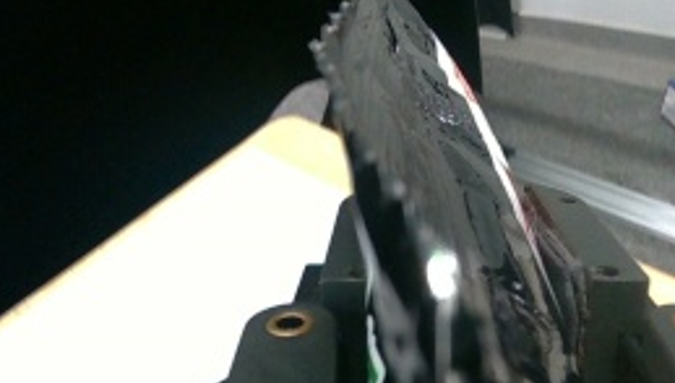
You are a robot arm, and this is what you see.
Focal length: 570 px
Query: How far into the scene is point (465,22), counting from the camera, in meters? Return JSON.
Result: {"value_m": 1.53}
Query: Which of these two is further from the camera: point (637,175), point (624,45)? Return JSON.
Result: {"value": "point (624,45)"}
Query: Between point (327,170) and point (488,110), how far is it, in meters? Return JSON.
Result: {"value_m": 1.16}
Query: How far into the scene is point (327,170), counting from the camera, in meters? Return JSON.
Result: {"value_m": 0.45}
